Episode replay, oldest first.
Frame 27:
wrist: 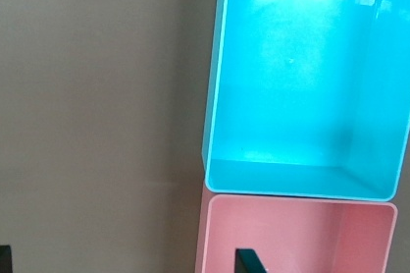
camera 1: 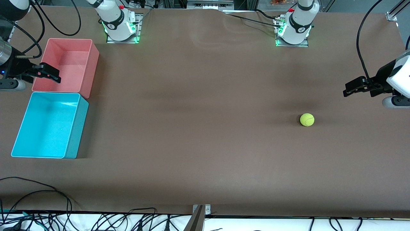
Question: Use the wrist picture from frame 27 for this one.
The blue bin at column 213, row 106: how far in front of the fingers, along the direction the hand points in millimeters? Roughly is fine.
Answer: Approx. 289 mm.

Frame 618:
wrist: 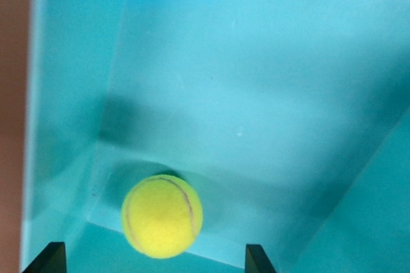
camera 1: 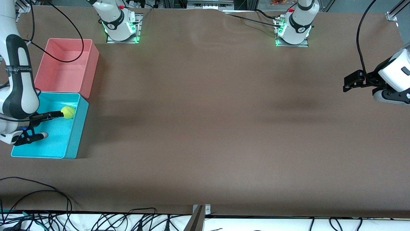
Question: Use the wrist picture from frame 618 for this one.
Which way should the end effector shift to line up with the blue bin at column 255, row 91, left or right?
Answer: Right.

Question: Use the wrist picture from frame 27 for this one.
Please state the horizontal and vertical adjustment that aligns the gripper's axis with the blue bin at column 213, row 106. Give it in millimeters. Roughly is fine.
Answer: Right by 86 mm, then up by 39 mm.

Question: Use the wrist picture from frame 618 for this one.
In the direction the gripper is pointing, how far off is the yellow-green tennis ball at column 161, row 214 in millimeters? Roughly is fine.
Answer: Approx. 64 mm.

